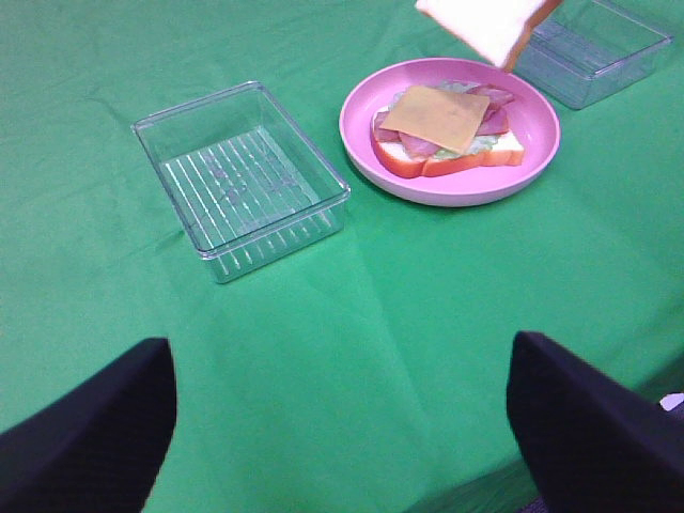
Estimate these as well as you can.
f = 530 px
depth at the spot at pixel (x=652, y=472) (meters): 0.071
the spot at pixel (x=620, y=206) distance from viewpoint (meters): 0.478
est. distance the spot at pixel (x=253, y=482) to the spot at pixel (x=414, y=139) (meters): 0.323
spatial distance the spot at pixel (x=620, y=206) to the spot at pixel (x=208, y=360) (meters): 0.378
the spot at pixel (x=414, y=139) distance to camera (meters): 0.502
